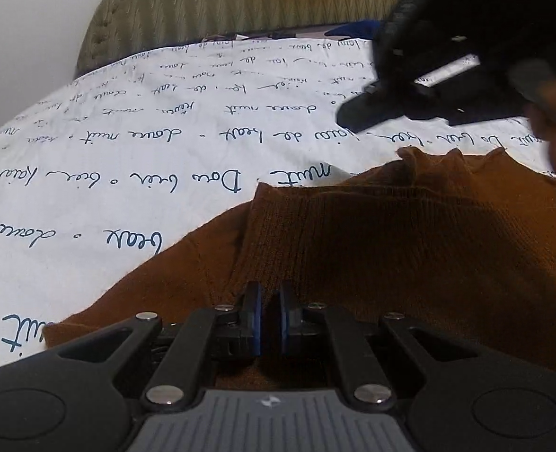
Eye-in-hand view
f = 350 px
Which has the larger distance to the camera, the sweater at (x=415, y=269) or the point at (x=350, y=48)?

My answer is the point at (x=350, y=48).

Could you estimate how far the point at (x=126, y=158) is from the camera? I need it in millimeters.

About 260 mm from the camera.

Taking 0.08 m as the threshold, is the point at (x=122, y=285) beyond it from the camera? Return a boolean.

true

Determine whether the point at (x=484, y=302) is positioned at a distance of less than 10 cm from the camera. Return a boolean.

false

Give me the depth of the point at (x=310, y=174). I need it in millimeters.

Close to 249 mm.

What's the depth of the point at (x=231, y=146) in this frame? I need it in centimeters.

Looks like 27.8 cm.

